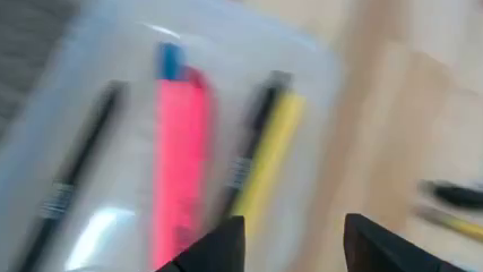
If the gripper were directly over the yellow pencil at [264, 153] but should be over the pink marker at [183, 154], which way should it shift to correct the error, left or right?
left
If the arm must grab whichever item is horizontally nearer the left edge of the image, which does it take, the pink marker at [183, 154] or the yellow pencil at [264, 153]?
the pink marker
